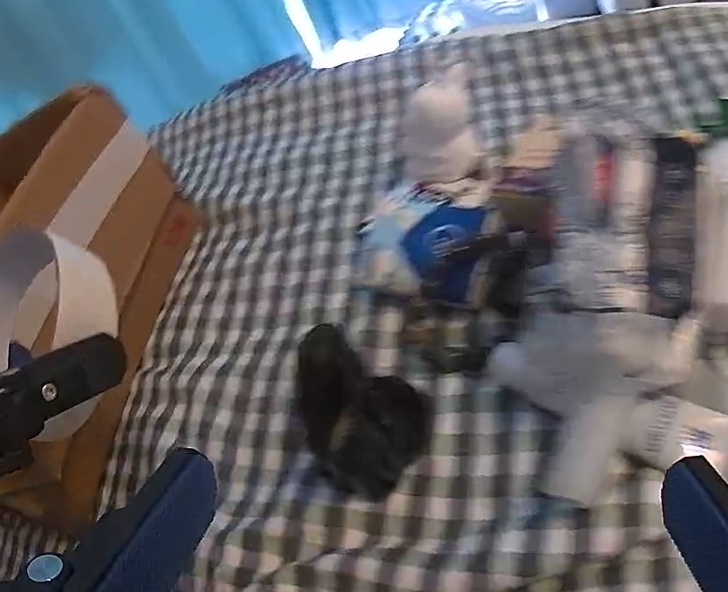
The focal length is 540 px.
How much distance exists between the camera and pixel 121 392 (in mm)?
332

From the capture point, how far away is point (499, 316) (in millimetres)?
262

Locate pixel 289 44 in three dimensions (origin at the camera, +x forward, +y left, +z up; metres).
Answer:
(1.885, 0.308, 0.951)

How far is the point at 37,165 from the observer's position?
275mm

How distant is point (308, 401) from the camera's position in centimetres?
24.4

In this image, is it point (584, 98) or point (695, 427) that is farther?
point (584, 98)

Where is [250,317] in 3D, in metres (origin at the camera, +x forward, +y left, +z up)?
(0.336, 0.072, -0.013)

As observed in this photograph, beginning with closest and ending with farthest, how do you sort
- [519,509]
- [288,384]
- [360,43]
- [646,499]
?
1. [646,499]
2. [519,509]
3. [288,384]
4. [360,43]

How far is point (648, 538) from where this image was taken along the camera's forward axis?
0.163 m

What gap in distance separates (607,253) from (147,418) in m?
0.277

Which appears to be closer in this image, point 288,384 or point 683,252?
point 683,252

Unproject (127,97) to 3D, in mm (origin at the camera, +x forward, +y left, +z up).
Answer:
(1121, 570, 458)

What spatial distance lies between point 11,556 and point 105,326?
0.264 m

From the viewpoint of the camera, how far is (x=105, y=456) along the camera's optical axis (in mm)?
311

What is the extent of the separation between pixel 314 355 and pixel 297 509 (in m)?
0.073

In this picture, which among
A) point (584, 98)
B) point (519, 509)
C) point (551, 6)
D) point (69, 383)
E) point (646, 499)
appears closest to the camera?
point (69, 383)

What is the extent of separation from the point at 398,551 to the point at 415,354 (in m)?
0.100

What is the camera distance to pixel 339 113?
41.9 cm

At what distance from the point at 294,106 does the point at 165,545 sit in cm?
41.1

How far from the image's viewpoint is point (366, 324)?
0.292 metres

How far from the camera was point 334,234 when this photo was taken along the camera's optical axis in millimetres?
344

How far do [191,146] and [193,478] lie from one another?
447mm

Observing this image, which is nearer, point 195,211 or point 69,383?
point 69,383
